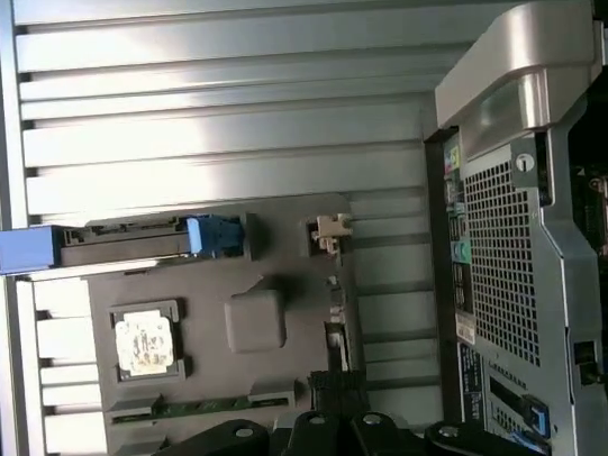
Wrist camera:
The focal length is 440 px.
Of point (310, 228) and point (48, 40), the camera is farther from point (48, 40).
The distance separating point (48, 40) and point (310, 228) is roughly 27.5 cm.
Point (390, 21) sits 37.2 cm from the camera.
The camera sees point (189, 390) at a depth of 35.7 cm.
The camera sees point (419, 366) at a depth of 36.5 cm.
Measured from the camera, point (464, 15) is 36.9 cm away.
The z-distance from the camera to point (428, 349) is 36.6 cm.
